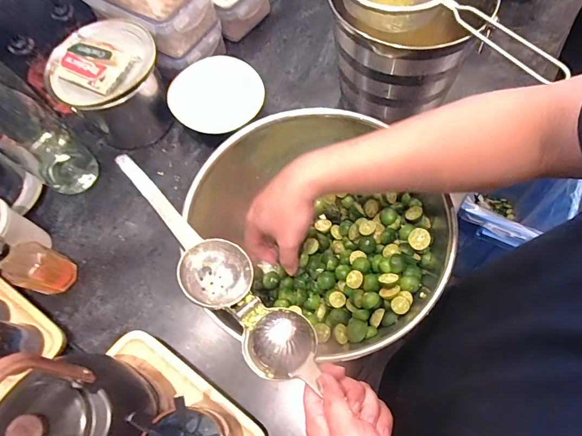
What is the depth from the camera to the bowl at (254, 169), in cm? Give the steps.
Edge pixels: (238, 130), (423, 319)
Actual size across the view ≈ 36.6 cm
Size in the image = √((423 - 238)² + (319 - 130)²) = 264 px
Focal length ≈ 360 px
Distance from the camera = focal length · actual size / size in the image = 360 · 36.6 / 264 = 49.9 cm
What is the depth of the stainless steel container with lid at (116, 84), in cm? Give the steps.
Edge pixels: (116, 19), (117, 149)
Actual size across the view ≈ 20.5 cm
Size in the image = √((117 - 116)² + (149 - 19)²) = 130 px
Distance from the camera = focal length · actual size / size in the image = 360 · 20.5 / 130 = 56.8 cm
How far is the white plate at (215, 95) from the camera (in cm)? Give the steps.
Edge pixels: (166, 95), (265, 95)
Actual size across the view ≈ 15.7 cm
Size in the image = 265 - 166 = 99 px
Distance from the camera = focal length · actual size / size in the image = 360 · 15.7 / 99 = 57.1 cm
